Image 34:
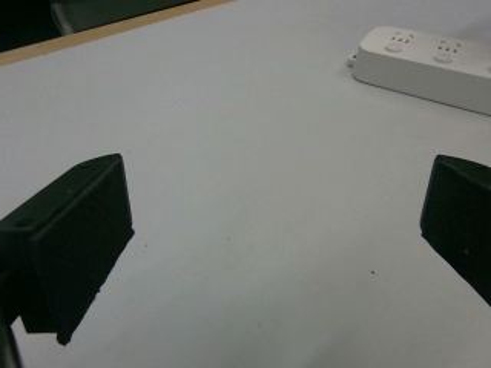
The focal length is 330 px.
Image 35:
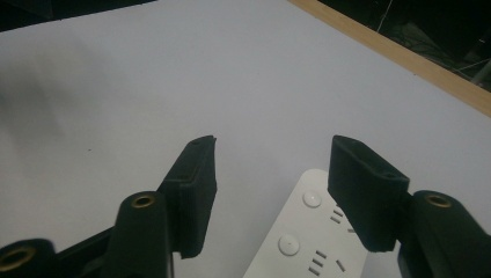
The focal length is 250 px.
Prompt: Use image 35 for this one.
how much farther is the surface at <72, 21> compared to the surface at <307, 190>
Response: 19.7 cm.

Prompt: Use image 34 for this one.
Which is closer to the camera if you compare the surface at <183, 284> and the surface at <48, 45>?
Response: The surface at <183, 284>.

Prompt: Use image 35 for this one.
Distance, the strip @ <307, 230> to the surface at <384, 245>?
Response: 11.7 cm.

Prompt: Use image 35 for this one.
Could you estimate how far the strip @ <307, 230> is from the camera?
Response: 18.5 cm.

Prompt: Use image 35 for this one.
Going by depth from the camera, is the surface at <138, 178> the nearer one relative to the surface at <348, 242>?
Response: No.

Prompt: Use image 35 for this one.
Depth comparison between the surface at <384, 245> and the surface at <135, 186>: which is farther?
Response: The surface at <135, 186>.

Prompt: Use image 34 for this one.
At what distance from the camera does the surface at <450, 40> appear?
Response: 31.1 cm.

